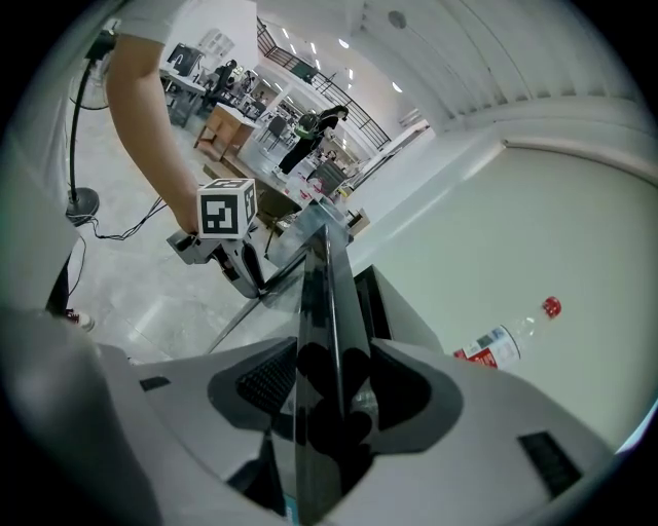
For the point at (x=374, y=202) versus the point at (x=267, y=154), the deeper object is the point at (x=267, y=154).
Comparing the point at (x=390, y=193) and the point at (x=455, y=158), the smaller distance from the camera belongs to the point at (x=455, y=158).
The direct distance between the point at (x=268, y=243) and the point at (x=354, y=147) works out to 580cm.
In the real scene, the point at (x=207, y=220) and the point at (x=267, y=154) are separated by 375cm, point to point.
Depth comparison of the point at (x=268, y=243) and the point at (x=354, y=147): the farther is the point at (x=354, y=147).
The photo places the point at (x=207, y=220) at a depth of 16cm.
